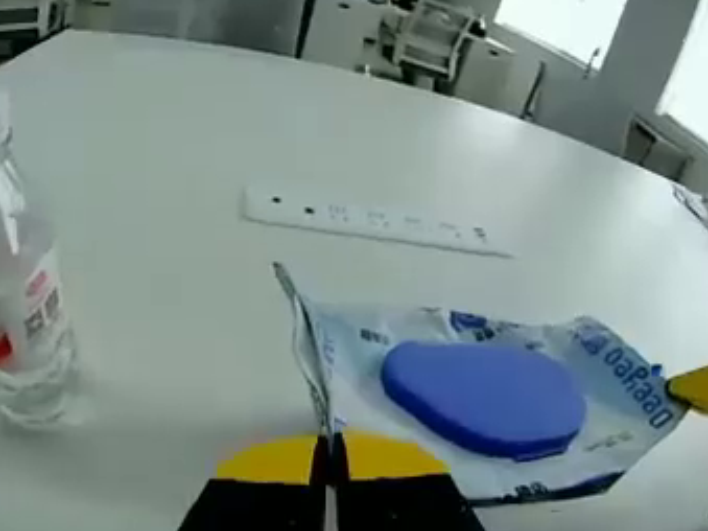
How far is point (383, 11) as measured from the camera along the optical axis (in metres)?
2.763

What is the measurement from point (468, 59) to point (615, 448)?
129.62 inches

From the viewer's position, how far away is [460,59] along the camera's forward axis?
2993 mm

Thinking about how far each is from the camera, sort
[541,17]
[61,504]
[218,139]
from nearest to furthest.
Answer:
[61,504] < [218,139] < [541,17]

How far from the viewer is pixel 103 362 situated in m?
0.228

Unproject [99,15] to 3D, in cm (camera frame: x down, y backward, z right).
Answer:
(-235.8, -320.1, -241.9)

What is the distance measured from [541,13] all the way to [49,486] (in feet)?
13.794

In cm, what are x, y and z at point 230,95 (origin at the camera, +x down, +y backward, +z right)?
(-24.6, -59.0, -17.8)

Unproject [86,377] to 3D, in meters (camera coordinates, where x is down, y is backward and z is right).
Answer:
(0.067, -0.217, -0.153)

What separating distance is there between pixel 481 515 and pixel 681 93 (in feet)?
9.419

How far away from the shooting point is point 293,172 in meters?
0.465

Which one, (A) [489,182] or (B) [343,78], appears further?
(B) [343,78]

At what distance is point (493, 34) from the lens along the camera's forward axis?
12.246 feet

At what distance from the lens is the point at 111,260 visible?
0.953 ft

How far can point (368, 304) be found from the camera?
34.2 cm

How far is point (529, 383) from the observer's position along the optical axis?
18.1 cm

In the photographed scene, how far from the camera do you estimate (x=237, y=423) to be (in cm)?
23.2

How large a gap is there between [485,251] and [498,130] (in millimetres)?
511

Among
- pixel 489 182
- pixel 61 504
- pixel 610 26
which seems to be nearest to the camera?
pixel 61 504

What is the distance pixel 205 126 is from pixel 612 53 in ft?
10.179

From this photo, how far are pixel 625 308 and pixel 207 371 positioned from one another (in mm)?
467

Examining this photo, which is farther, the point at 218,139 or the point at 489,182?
the point at 489,182

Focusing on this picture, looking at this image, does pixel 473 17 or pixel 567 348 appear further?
pixel 473 17
